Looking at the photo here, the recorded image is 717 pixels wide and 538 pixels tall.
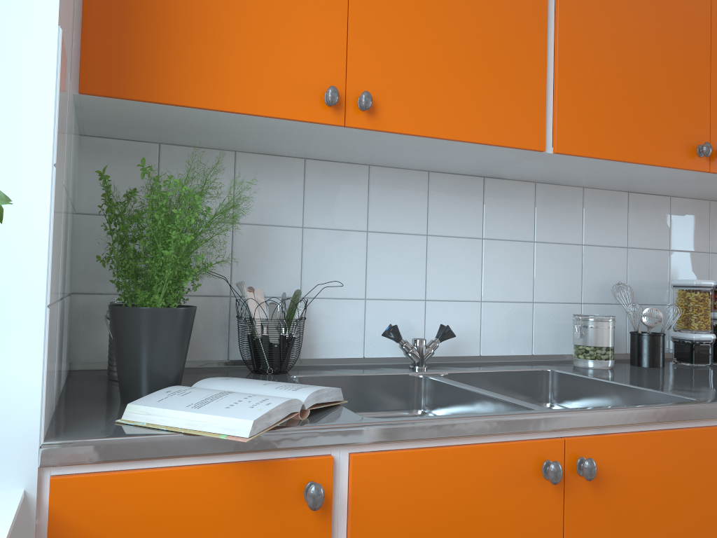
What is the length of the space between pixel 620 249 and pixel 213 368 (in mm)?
1363

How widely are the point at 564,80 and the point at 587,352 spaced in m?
0.75

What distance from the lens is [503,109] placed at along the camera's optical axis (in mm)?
1452

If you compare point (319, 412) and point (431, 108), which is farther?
point (431, 108)

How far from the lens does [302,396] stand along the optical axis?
3.29ft

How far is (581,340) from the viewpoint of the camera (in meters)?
1.75

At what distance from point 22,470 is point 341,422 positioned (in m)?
0.45

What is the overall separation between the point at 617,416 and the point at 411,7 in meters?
0.95

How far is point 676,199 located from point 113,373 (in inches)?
74.0

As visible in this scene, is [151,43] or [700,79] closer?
[151,43]

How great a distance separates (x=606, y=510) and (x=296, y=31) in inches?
43.3

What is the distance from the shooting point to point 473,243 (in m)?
1.83

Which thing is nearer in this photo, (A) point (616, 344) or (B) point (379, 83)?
(B) point (379, 83)

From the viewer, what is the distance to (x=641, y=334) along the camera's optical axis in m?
1.81

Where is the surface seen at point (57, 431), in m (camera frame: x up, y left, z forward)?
(-0.24, 0.39, 0.86)

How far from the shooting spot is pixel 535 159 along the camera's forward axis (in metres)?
1.59

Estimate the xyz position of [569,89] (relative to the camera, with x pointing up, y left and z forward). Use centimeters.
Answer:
(42, -56, 152)

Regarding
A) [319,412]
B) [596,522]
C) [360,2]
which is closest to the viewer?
[319,412]

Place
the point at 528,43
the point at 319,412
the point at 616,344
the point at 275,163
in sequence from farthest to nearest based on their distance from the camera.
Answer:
the point at 616,344, the point at 275,163, the point at 528,43, the point at 319,412

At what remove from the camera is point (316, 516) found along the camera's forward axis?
0.94 meters

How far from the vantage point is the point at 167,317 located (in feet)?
3.44

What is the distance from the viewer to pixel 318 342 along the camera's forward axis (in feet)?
5.43

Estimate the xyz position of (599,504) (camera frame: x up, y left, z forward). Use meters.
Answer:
(-0.44, -0.48, 1.13)
